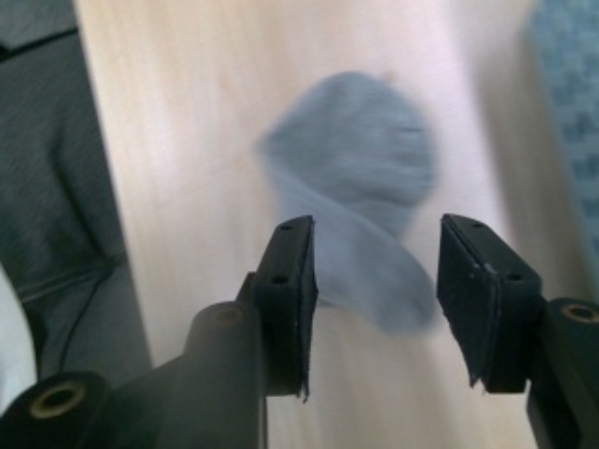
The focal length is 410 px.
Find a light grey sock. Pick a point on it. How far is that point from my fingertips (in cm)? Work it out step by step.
Where the fingertips would meet: pixel (374, 247), depth ~ 11.2 cm
Light grey sock: pixel (347, 144), depth ~ 19.2 cm
Forward = object depth - fingertip depth = 19.2 - 11.2 = 8.0 cm
Right of the fingertips ~ -0.6 cm
Down from the fingertips ~ -4.4 cm
Total distance = sqrt(forward**2 + right**2 + down**2) = sqrt(8.0**2 + (-0.6)**2 + (-4.4)**2) = 9.1 cm
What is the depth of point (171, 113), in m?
0.207
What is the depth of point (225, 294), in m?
0.203
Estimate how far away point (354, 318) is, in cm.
19.3
